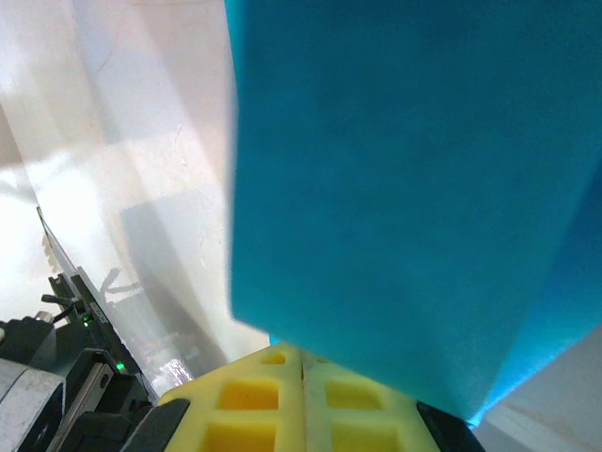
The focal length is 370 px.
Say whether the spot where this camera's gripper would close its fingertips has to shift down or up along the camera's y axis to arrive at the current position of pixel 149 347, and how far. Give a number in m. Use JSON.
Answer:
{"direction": "down", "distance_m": 0.056}

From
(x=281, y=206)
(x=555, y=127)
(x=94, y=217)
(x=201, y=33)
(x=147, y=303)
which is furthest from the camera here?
(x=94, y=217)

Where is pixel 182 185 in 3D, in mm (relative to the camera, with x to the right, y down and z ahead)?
(-39, -13, 121)

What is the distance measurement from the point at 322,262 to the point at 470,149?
2.8 cm

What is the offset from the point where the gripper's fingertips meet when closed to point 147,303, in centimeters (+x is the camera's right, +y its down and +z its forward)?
(-9.3, 1.3, 12.7)

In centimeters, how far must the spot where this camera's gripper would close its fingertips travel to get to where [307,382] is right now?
2.5

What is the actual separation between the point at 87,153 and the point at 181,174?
0.412 feet

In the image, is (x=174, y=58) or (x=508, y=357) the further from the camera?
(x=174, y=58)

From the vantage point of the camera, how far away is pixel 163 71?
105 millimetres

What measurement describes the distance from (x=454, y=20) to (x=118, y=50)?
12.0cm

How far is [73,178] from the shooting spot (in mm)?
271

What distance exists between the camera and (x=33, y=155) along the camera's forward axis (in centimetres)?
42.7

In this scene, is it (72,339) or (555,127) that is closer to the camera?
(555,127)

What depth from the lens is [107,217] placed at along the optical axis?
22.5 cm

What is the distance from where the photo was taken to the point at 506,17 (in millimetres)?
38

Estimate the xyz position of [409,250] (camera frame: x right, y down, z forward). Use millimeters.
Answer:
(15, 3, 51)

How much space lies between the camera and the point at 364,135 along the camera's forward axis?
50 mm

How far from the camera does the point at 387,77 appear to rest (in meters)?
0.046

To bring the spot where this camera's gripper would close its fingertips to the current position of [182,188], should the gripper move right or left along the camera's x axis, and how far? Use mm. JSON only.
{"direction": "left", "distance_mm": 40}

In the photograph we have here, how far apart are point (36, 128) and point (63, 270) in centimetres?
30.9

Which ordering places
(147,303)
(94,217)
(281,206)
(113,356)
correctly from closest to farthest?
(281,206)
(147,303)
(94,217)
(113,356)

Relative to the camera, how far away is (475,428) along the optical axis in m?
0.062

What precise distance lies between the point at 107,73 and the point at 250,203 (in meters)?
0.113

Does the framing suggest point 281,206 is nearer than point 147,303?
Yes

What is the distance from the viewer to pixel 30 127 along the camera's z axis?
356mm

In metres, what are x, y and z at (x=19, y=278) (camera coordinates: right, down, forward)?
(-0.469, 0.087, 0.613)

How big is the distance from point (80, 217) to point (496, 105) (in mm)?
337
